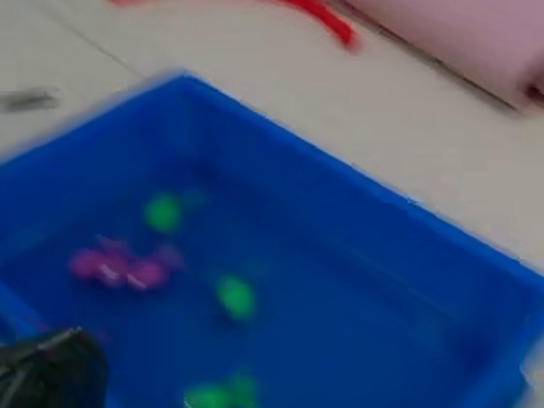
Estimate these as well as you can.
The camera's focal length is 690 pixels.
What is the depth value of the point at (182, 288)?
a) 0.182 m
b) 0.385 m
b
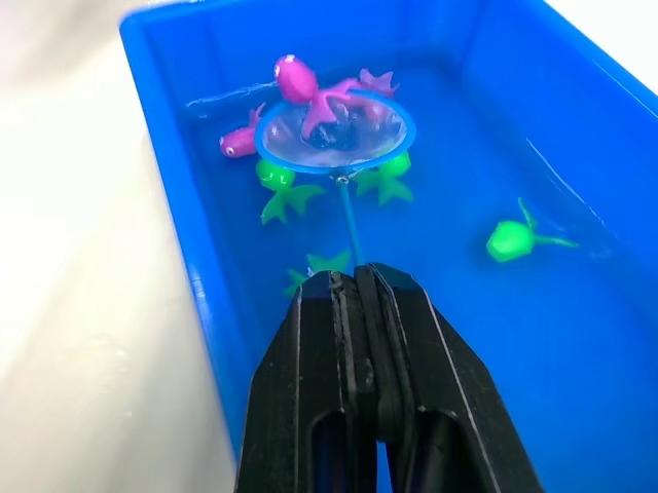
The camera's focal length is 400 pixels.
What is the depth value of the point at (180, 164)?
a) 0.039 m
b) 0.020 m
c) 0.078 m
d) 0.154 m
d
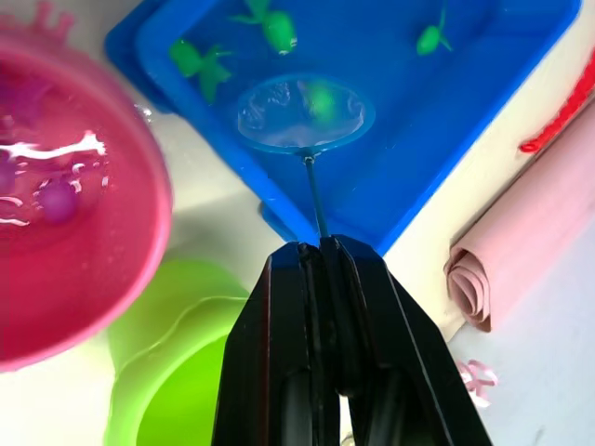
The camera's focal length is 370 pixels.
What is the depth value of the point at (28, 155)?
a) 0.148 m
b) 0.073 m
a
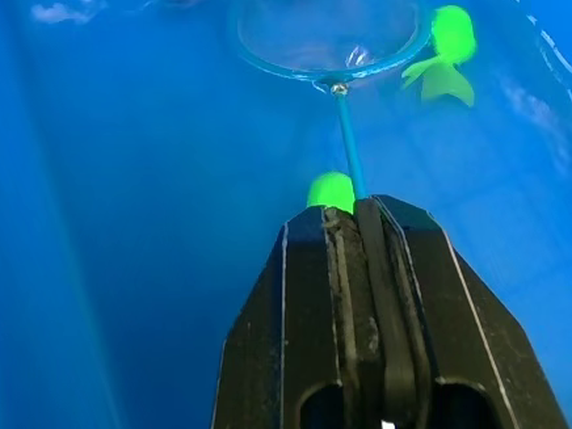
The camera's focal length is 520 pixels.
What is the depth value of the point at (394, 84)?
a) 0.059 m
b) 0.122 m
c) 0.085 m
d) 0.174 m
d
